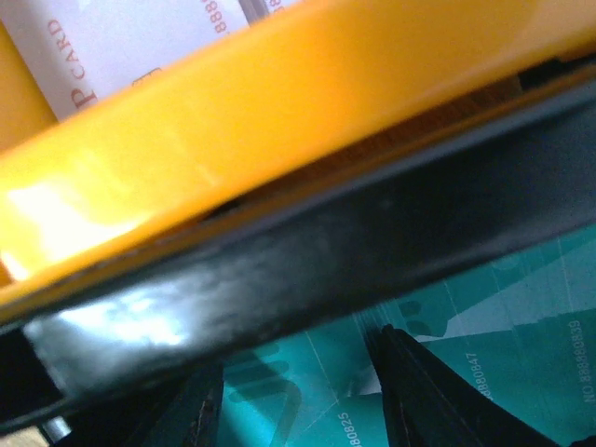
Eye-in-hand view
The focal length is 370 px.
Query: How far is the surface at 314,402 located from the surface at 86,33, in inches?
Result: Just about 4.4in.
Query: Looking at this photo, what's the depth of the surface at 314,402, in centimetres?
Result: It's 10.4cm away.
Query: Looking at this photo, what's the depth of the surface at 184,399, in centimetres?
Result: It's 7.0cm away.
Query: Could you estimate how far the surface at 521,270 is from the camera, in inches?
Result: Depth: 3.7in.
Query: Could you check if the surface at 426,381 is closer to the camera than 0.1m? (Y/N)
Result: Y.
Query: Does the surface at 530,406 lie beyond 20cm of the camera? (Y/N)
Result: N.
